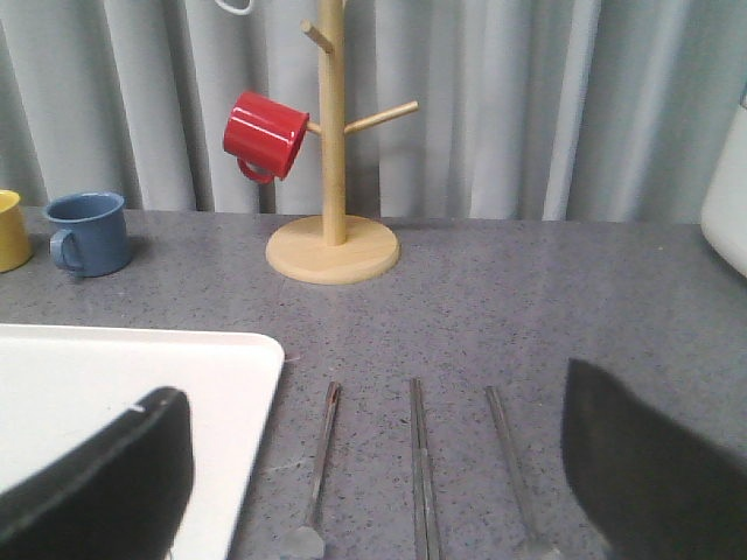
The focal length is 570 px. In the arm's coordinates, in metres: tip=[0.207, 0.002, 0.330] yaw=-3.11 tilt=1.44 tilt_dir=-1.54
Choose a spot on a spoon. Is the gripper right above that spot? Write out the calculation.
Spoon: pixel (301, 543)
Where the gripper would land: below the picture
Error right in the picture ≈ -0.054 m
Error up in the picture ≈ 0.135 m
Picture right, in the arm's axes = (cos(yaw), sin(yaw)) = (cos(-3.11), sin(-3.11)) = (-1.000, -0.032)
Picture up, in the arm's axes = (-sin(yaw), cos(yaw)) = (0.032, -1.000)
Move = error right * picture right + error up * picture up = -0.054 * (-1.000, -0.032) + 0.135 * (0.032, -1.000) = (0.058, -0.133) m
Goal = tip + move = (0.207, 0.002) + (0.058, -0.133) = (0.265, -0.131) m
Length of the move = sqrt(0.058^2 + (-0.133)^2) = 0.145 m
Lined up (within 0.02 m)? 0.145 >= 0.02, so no
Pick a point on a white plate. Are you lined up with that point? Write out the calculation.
White plate: pixel (68, 378)
Where the gripper would land: below the picture
Error right in the picture ≈ -0.251 m
Error up in the picture ≈ 0.273 m
Picture right, in the arm's axes = (cos(yaw), sin(yaw)) = (cos(-3.11), sin(-3.11)) = (-1.000, -0.032)
Picture up, in the arm's axes = (-sin(yaw), cos(yaw)) = (0.032, -1.000)
Move = error right * picture right + error up * picture up = -0.251 * (-1.000, -0.032) + 0.273 * (0.032, -1.000) = (0.260, -0.265) m
Goal = tip + move = (0.207, 0.002) + (0.260, -0.265) = (0.467, -0.263) m
Length of the move = sqrt(0.260^2 + (-0.265)^2) = 0.371 m
Lined up (within 0.02 m)? 0.371 >= 0.02, so no
